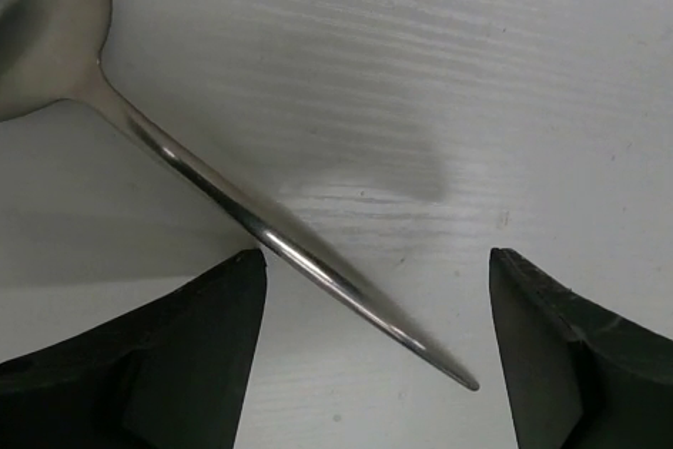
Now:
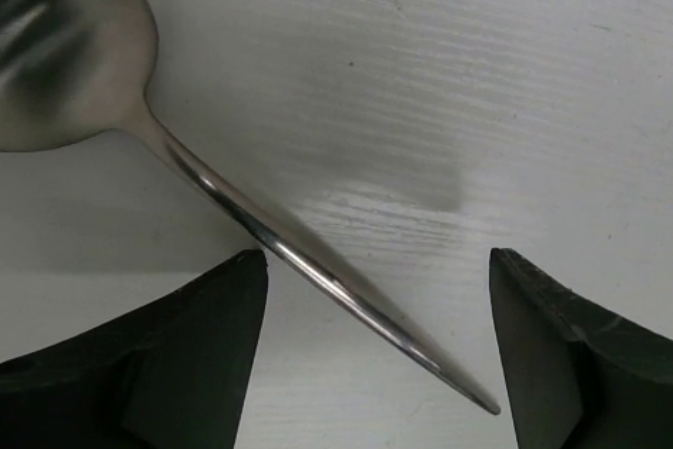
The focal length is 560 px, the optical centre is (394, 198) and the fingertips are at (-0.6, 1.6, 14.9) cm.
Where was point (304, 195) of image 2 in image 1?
[288, 184]
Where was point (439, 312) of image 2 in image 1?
[434, 304]
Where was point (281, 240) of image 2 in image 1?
[270, 228]
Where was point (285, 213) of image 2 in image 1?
[270, 202]
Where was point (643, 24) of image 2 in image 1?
out of view
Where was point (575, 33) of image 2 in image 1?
out of view
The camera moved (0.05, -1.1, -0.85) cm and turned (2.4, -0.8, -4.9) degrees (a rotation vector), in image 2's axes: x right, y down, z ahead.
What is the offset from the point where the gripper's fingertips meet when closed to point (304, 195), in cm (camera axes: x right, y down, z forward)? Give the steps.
Match in image 1: (288, 184)
Lens distortion: small
With the camera's turn undone = (288, 184) rotated by (-2.4, 0.8, 4.9) degrees = (297, 199)
Parallax in x = 297 - 304 = -7 px, too small to triangulate
Depth ≈ 14.5 cm
Right of the camera = (x - centre x) * depth / focal length = (304 - 394) * 14.5 / 560 = -2.3 cm
Down from the camera = (y - centre y) * depth / focal length = (195 - 198) * 14.5 / 560 = -0.1 cm
From the fingertips = (right, down, depth) - fingertips = (-2.3, -0.1, 14.5) - (-0.6, 1.6, 14.9) = (-1.7, -1.7, -0.4) cm
Between the fingers? maybe
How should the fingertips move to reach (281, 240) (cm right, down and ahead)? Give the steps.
Match in image 1: (270, 228)
Lens distortion: small
With the camera's turn undone = (270, 228) rotated by (-2.4, 0.8, 4.9) degrees = (275, 241)
Parallax in x = 275 - 281 = -6 px, too small to triangulate
Depth ≈ 14.9 cm
Right of the camera = (x - centre x) * depth / focal length = (281 - 394) * 14.9 / 560 = -3.0 cm
Down from the camera = (y - centre y) * depth / focal length = (240 - 198) * 14.9 / 560 = 1.1 cm
From the fingertips = (right, down, depth) - fingertips = (-3.0, 1.1, 14.9) - (-0.6, 1.6, 14.9) = (-2.4, -0.5, 0.0) cm
Between the fingers? maybe
